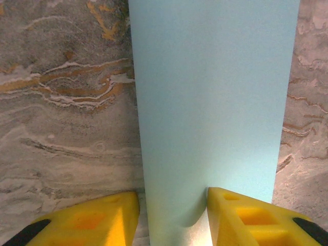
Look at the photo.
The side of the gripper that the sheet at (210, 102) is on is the right.
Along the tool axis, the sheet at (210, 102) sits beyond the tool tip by 18 millimeters.
